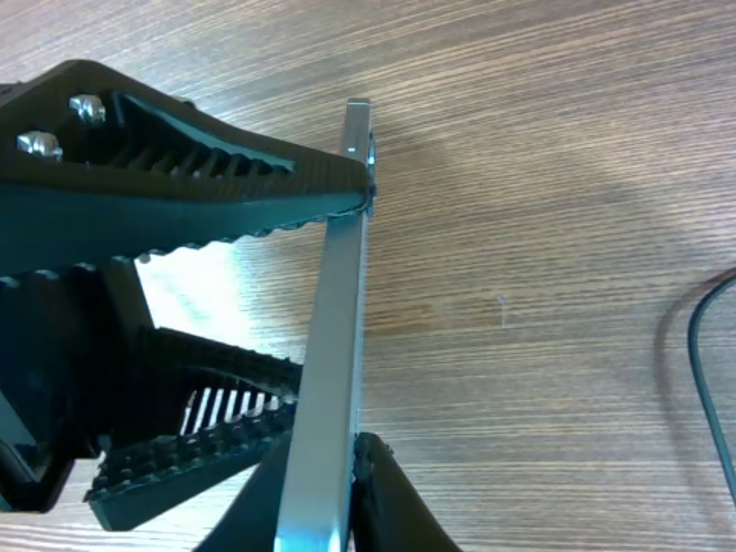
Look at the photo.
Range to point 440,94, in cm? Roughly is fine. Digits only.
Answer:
29
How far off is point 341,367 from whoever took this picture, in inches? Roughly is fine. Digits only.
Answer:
3
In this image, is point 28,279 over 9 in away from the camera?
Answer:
No.
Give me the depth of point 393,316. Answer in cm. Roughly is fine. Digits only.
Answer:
29
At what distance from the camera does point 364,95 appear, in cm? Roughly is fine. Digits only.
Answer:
30
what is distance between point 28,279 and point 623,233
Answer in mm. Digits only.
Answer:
266
